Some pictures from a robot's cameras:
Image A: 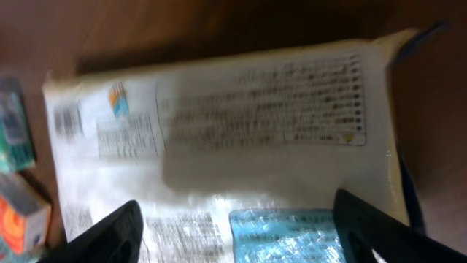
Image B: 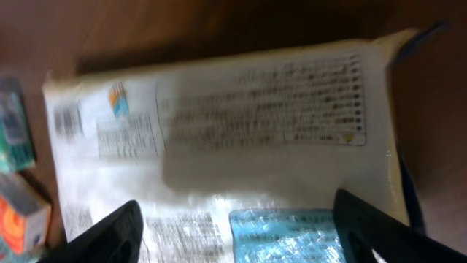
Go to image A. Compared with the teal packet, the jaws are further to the right in the image.
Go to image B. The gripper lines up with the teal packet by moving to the left.
